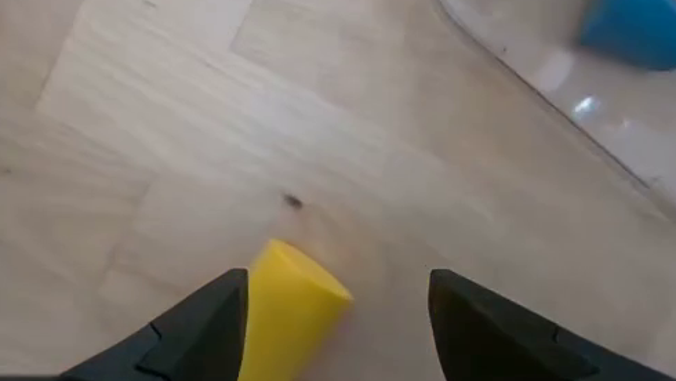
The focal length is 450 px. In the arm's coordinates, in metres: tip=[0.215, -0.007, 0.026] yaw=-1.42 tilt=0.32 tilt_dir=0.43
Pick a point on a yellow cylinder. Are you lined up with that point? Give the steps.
Yellow cylinder: pixel (298, 297)
Spot straight below the gripper: (340, 258)
Gap right in the picture ≈ -0.012 m
Gap up in the picture ≈ -0.007 m
Picture right, in the arm's axes = (cos(yaw), sin(yaw)) = (cos(-1.42), sin(-1.42)) = (0.150, -0.989)
Picture up, in the arm's axes = (-sin(yaw), cos(yaw)) = (0.989, 0.150)
Move = gap right × picture right + gap up × picture up = -0.012 × (0.150, -0.989) + (-0.007) × (0.989, 0.150) = (-0.009, 0.011) m
Goal = tip + move = (0.215, -0.007) + (-0.009, 0.011) = (0.206, 0.004) m
Distance to move = √((-0.009)² + 0.011²) = 0.014 m
Lined up (within 0.02 m)? 0.014 < 0.02, so yes
